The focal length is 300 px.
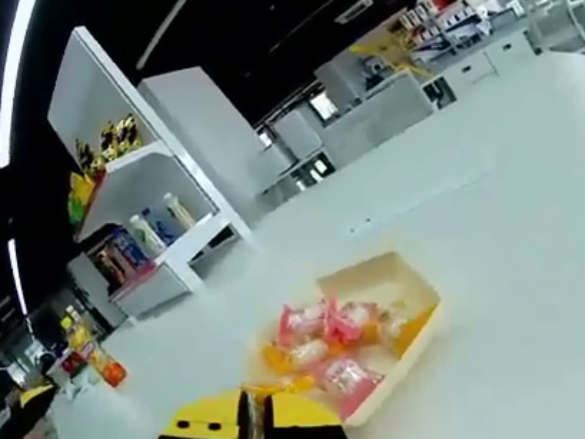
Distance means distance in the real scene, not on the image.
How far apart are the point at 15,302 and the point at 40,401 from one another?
287.99 inches

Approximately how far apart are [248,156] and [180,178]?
2136 millimetres

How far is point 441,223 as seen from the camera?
13.64 inches

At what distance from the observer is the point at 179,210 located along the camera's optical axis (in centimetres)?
113.8

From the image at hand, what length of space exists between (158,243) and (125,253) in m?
0.255

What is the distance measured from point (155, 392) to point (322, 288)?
14.33 inches

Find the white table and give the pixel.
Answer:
(555, 303)

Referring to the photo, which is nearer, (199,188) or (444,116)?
(444,116)

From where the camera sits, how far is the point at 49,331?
15.508 feet

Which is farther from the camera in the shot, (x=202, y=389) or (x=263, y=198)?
(x=263, y=198)

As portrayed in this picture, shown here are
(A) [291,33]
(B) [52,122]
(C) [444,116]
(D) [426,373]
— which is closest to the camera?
(D) [426,373]

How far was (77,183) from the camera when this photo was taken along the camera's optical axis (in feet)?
3.474

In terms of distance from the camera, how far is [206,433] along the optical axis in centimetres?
6.6

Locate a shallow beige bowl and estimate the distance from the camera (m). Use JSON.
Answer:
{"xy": [428, 318], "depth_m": 0.191}

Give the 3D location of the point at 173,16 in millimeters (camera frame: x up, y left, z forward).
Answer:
(2035, 1070, 2301)

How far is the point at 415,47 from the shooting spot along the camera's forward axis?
6144mm

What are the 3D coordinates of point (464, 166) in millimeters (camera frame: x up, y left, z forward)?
(90, -279, 428)

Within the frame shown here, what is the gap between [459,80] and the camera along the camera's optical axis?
5.710 ft

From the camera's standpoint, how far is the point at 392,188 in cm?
56.9
